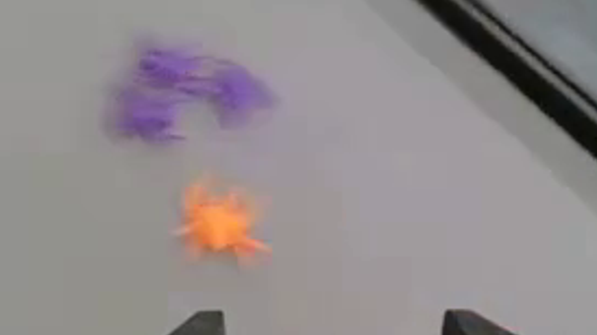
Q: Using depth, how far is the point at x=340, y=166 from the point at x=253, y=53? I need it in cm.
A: ~6.2 cm
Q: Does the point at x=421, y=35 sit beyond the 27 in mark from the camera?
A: no
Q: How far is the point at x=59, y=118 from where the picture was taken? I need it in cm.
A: ~24.5 cm
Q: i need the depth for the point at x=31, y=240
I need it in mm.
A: ~215 mm
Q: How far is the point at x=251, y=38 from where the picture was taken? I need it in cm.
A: ~30.5 cm
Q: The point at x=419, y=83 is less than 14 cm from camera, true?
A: no
